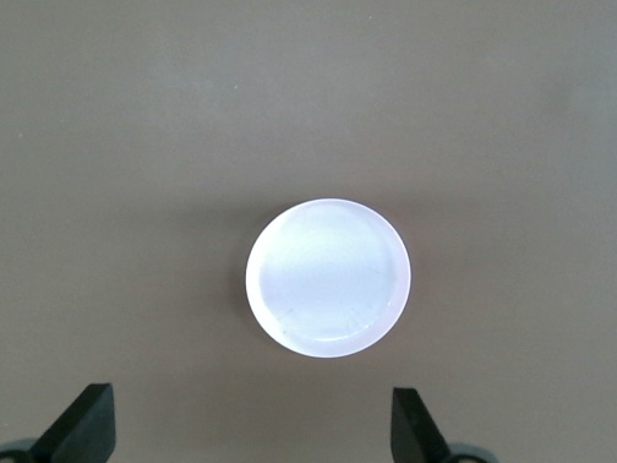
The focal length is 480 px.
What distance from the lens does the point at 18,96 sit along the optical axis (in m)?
0.491

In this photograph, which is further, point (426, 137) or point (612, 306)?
point (612, 306)

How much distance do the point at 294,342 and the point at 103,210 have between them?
265 millimetres

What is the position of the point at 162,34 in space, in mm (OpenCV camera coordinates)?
(-154, -207, 489)

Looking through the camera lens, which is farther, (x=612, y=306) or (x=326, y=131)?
(x=612, y=306)

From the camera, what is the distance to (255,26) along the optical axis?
494 millimetres

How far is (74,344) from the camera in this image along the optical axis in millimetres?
549

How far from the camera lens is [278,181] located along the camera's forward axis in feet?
1.732

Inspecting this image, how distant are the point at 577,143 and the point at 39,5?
1.974ft

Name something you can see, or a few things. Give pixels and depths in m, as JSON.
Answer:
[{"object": "pale pink plate", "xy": [327, 278], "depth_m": 0.549}]

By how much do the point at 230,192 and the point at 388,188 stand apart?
17.7 centimetres

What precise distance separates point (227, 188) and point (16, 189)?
0.234m

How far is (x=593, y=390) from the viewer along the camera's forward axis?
1.981 ft

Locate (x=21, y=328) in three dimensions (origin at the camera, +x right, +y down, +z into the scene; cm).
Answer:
(-33.8, 11.5, 54.1)

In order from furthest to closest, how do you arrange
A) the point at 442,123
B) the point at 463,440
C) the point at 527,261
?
1. the point at 463,440
2. the point at 527,261
3. the point at 442,123

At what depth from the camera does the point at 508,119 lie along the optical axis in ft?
1.742

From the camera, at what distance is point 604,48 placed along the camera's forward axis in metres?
0.523

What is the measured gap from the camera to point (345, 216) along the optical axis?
20.94 inches
